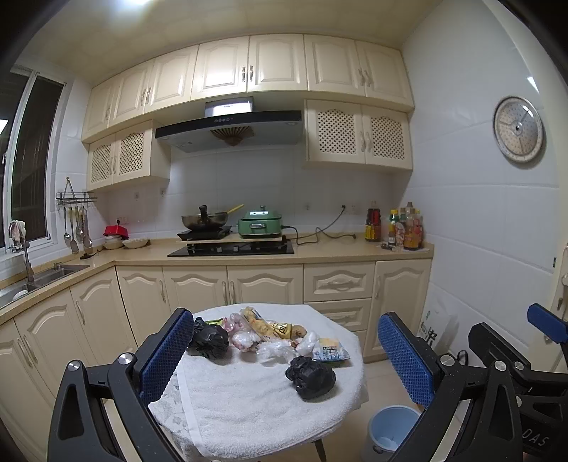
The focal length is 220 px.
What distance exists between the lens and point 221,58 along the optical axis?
1.016 m

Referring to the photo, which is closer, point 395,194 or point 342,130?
point 342,130

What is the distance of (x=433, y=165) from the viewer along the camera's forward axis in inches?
41.55

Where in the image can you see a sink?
(43, 277)

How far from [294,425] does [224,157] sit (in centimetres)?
168.5

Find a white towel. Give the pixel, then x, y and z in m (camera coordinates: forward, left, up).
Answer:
[249,402], at (0.356, 0.067, -0.304)

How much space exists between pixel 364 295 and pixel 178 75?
5.978ft

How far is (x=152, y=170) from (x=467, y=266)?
1.992 metres

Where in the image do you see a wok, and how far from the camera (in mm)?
[204, 220], 1262 mm

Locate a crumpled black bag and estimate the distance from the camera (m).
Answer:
(311, 377), 0.380 m

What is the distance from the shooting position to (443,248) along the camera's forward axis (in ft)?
3.401

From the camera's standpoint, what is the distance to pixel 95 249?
1.374m

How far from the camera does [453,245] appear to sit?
94.7 centimetres

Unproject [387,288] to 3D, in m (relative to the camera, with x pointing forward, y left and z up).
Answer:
(1.190, -0.604, -0.247)

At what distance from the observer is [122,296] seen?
1.210m

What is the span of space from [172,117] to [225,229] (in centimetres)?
91.1

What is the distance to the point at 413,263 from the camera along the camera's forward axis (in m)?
1.159

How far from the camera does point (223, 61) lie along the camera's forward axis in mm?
1024

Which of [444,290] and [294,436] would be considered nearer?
[294,436]

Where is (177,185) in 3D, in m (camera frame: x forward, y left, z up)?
(1.608, 0.847, 0.488)

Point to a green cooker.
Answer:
(261, 223)

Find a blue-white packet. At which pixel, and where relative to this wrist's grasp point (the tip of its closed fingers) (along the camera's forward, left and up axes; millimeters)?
[330,350], offset (354, -113, -213)

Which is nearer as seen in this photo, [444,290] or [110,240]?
[444,290]
